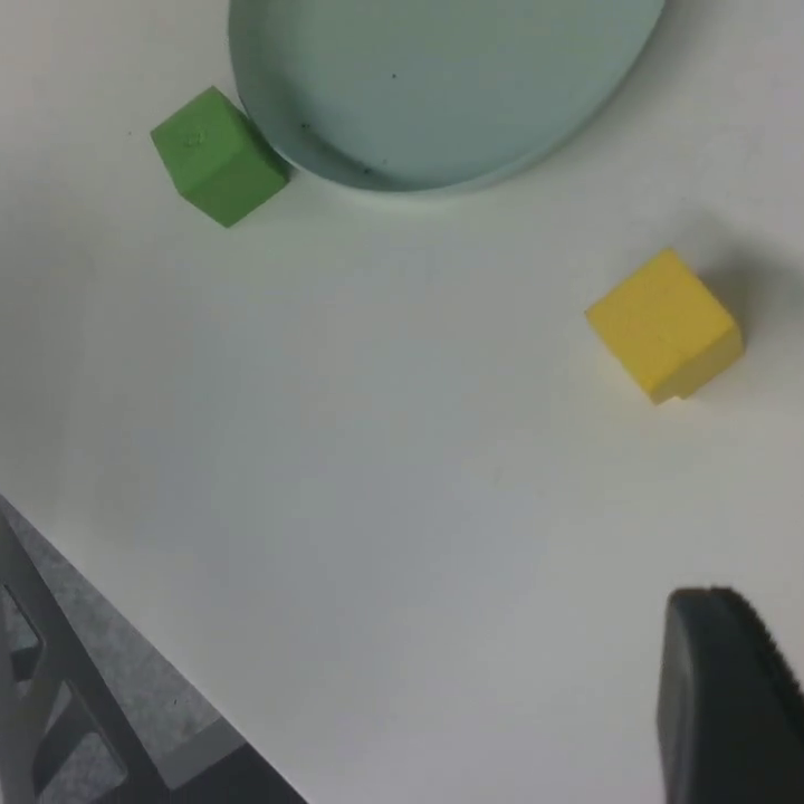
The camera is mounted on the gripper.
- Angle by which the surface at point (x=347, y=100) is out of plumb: 90 degrees
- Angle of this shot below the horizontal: 64 degrees
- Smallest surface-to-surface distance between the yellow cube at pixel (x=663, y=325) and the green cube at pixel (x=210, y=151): 15.4 cm
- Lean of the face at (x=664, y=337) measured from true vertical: 89 degrees
